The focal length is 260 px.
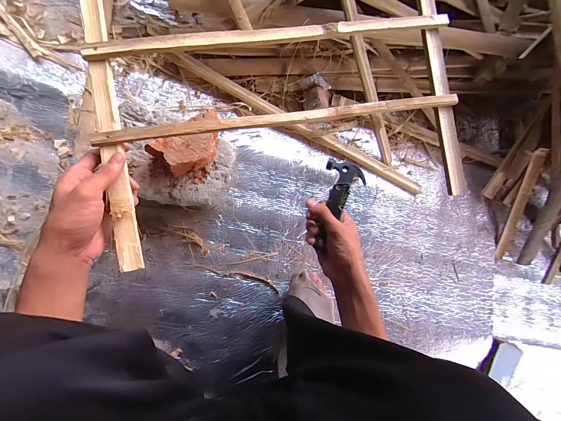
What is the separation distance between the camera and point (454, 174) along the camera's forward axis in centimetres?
41.5

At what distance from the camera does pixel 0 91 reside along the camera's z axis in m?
0.47

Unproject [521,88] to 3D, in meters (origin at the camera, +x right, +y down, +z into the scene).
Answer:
(0.524, -0.266, 0.568)

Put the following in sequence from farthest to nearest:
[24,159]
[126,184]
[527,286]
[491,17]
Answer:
[527,286]
[491,17]
[24,159]
[126,184]

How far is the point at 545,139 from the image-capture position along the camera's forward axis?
0.52 m

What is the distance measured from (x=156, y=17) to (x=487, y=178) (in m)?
0.79

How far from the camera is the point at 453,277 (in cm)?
57.1

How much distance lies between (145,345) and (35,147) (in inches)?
18.53

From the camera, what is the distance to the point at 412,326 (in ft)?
1.79

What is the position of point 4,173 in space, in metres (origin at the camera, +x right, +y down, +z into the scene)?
(-0.489, -0.065, 0.462)

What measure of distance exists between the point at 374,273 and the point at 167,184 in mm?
440

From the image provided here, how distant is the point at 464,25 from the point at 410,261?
19.90 inches

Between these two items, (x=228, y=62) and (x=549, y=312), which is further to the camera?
(x=549, y=312)

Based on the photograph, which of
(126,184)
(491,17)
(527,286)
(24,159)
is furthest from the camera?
(527,286)

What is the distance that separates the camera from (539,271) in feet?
1.96

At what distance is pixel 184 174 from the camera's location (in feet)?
1.39

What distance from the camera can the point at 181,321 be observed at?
0.50 metres

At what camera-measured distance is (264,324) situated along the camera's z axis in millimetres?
525

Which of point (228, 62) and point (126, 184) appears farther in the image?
point (228, 62)

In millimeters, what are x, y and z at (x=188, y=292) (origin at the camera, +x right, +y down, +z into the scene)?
(-177, 158, 502)

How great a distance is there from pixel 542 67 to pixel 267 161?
1.946ft

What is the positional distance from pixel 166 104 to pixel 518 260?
85.4 cm
